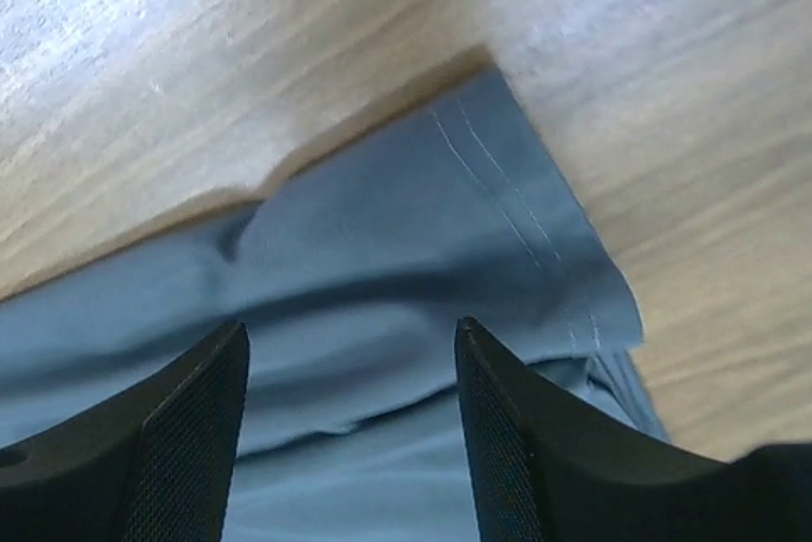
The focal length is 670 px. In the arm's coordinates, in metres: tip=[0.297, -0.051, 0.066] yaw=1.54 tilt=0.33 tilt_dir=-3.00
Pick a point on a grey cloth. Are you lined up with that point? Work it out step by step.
Grey cloth: at (443, 220)
Where the gripper would land: (362, 227)
Offset right in the picture: about 0.023 m
Offset up in the picture: about 0.003 m
Picture right, in the arm's axes = (cos(yaw), sin(yaw)) = (cos(1.54), sin(1.54)) = (0.031, 1.000)
Picture up, in the arm's axes = (-sin(yaw), cos(yaw)) = (-1.000, 0.031)
Move = offset right * picture right + offset up * picture up = 0.023 * (0.031, 1.000) + 0.003 * (-1.000, 0.031) = (-0.002, 0.023) m
New position = tip + move = (0.297, -0.051) + (-0.002, 0.023) = (0.295, -0.028) m
Distance to move = sqrt((-0.002)^2 + 0.023^2) = 0.023 m
Lined up (within 0.02 m)? 0.023 >= 0.02, so no
